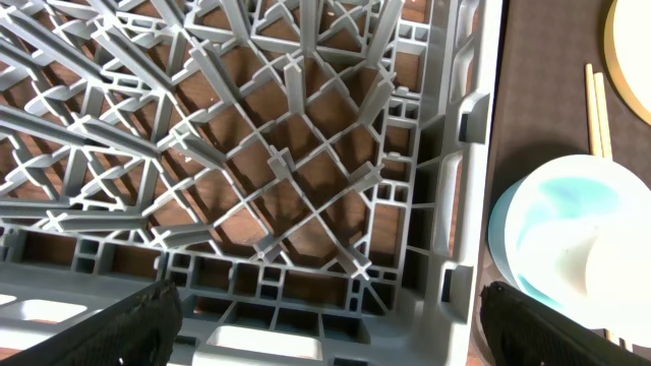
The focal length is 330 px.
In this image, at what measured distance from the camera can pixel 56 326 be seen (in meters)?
0.16

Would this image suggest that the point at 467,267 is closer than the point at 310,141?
Yes

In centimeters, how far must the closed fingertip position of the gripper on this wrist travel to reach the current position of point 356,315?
16.6

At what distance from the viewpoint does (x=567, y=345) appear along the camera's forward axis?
0.210 ft

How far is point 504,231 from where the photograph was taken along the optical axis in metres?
0.23

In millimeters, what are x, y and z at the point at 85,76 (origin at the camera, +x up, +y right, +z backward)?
(80, -181, -244)

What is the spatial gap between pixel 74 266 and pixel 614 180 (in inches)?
15.59

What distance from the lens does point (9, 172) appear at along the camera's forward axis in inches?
10.00

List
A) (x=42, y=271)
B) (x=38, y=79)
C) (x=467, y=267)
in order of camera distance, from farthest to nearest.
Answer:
(x=38, y=79), (x=42, y=271), (x=467, y=267)

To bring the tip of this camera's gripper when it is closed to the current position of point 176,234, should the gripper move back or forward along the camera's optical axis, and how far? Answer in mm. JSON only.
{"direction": "forward", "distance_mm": 93}

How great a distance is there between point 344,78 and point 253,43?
7.9 centimetres

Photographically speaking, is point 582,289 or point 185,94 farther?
point 185,94

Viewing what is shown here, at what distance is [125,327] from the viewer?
0.239ft

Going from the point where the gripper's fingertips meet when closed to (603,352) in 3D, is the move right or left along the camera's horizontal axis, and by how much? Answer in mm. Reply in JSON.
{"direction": "right", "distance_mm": 51}

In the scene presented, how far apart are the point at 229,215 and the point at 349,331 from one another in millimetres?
126

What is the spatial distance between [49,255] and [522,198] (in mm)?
349

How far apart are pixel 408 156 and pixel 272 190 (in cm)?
11.3

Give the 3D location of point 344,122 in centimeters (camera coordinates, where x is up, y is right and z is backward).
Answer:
(5.0, 1.3, -27.1)

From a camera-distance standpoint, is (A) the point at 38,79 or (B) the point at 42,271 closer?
(B) the point at 42,271

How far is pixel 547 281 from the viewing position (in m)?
0.22

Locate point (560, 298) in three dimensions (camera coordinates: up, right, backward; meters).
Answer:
(-0.073, 0.148, -0.207)

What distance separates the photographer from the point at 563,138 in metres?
0.28

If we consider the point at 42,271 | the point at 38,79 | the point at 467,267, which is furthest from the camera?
the point at 38,79

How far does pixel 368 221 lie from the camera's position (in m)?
0.26

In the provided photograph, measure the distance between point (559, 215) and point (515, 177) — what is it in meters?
0.05

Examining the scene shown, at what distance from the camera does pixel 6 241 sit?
23.5cm

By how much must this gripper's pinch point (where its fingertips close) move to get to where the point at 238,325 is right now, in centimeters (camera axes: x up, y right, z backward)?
(-5.3, -5.3, -10.4)
